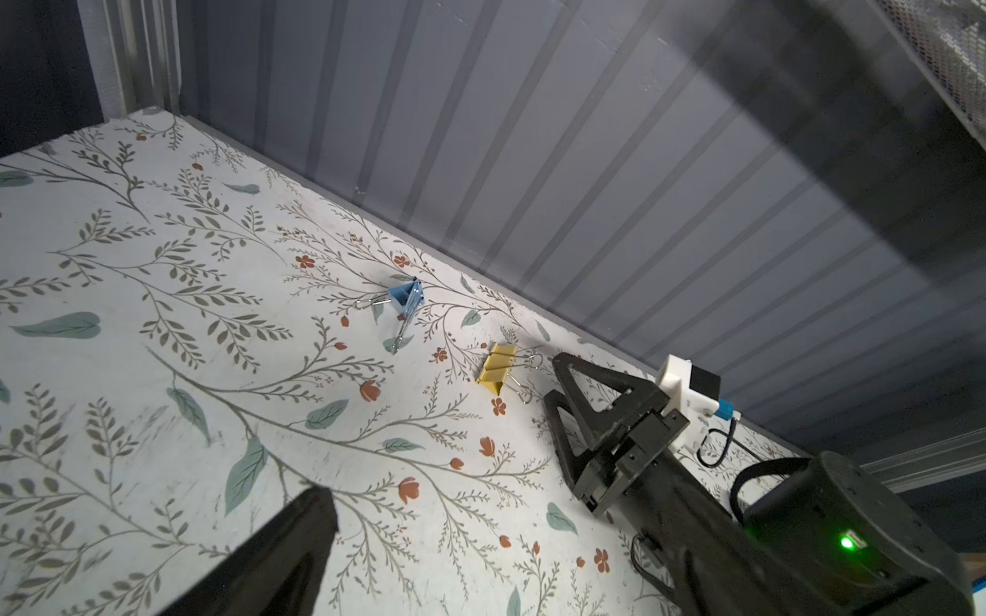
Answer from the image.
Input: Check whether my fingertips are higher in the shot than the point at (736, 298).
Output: No.
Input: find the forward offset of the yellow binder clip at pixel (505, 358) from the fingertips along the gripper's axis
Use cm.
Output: To be level with the yellow binder clip at pixel (505, 358), the gripper must still advance 21.7 centimeters.
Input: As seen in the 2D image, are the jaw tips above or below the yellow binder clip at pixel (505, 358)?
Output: In the 2D image, the jaw tips are below the yellow binder clip at pixel (505, 358).
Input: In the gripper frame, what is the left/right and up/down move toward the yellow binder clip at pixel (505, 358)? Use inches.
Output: In the gripper's own frame, pointing the fingers straight at the yellow binder clip at pixel (505, 358) calls for a shift of 0.5 inches right and 4.1 inches down.
